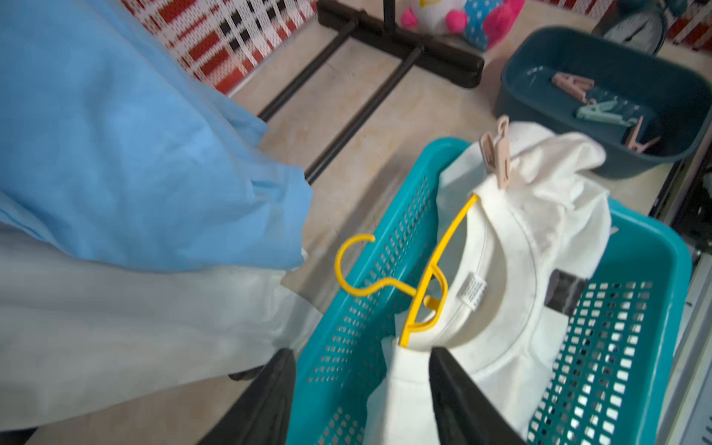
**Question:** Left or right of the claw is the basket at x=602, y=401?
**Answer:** right

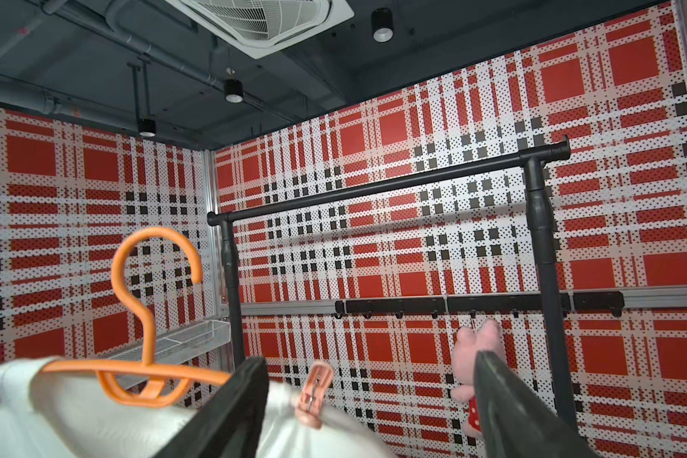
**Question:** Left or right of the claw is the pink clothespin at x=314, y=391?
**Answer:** left

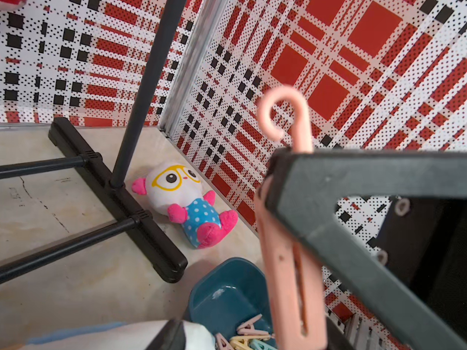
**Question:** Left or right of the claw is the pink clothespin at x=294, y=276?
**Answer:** right

